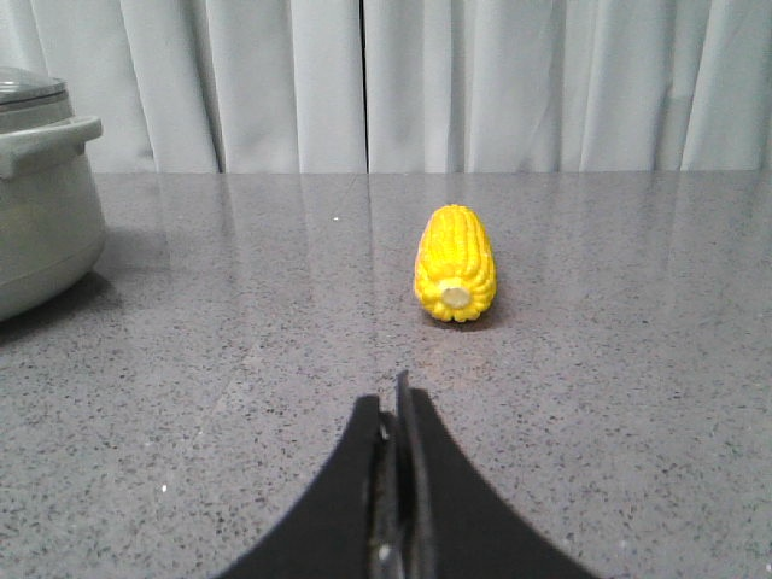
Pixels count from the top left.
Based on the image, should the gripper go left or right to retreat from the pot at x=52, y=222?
right

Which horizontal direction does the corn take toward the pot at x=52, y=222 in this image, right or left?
left

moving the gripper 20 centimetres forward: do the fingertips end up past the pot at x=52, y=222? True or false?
false

